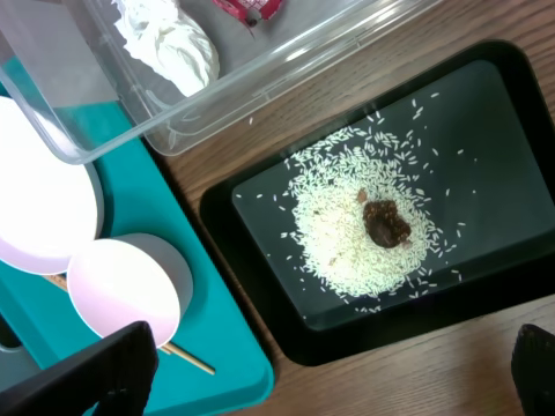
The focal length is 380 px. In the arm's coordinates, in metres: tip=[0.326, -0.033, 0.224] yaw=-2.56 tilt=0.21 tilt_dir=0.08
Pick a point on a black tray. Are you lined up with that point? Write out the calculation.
Black tray: at (526, 253)
Going straight down, the gripper lands at: (385, 161)
Offset right in the image ≈ 0.120 m
Offset up in the image ≈ -0.073 m
Image right, in the arm's axes = (cos(yaw), sin(yaw)) = (cos(-2.56), sin(-2.56)) = (-0.836, -0.549)
Image up, in the arm's axes = (-sin(yaw), cos(yaw)) = (0.549, -0.836)
Move = offset right × image right + offset up × image up = 0.120 × (-0.836, -0.549) + (-0.073) × (0.549, -0.836) = (-0.140, -0.005) m
Goal = tip + move = (0.326, -0.033) + (-0.140, -0.005) = (0.186, -0.038) m
Length of the move = √((-0.140)² + (-0.005)²) = 0.140 m
Lined up (within 0.02 m)? 0.140 ≥ 0.02, so no
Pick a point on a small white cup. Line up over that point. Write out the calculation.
Small white cup: at (131, 284)
Going straight down, the gripper lands at: (385, 161)
Offset right in the image ≈ -0.254 m
Offset up in the image ≈ -0.138 m
Image right, in the arm's axes = (cos(yaw), sin(yaw)) = (cos(-2.56), sin(-2.56)) = (-0.836, -0.549)
Image up, in the arm's axes = (-sin(yaw), cos(yaw)) = (0.549, -0.836)
Move = offset right × image right + offset up × image up = -0.254 × (-0.836, -0.549) + (-0.138) × (0.549, -0.836) = (0.137, 0.255) m
Goal = tip + move = (0.326, -0.033) + (0.137, 0.255) = (0.463, 0.222) m
Length of the move = √(0.137² + 0.255²) = 0.289 m
Lined up before moving (within 0.02 m)? 0.289 ≥ 0.02, so no
